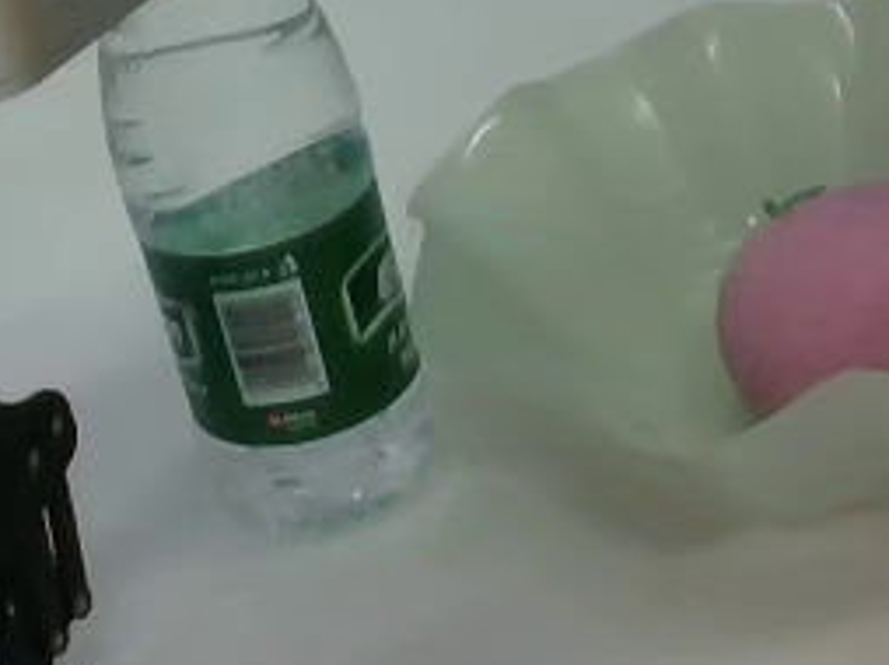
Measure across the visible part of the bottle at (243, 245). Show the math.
Real span ≈ 5.6 cm
Endpoints: (151, 274), (378, 203)
Apparent span = √((378 - 151)² + (274 - 203)²) = 238 px
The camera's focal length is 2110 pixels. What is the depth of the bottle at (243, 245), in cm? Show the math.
Distance = focal length · real span / apparent span = 2110 · 5.6 / 238 = 49.6 cm
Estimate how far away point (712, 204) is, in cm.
58.6
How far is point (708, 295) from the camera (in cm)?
56.9
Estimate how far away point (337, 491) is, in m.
0.513
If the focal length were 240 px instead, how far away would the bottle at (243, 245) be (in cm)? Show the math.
Distance = focal length · real span / apparent span = 240 · 5.6 / 238 = 5.6 cm
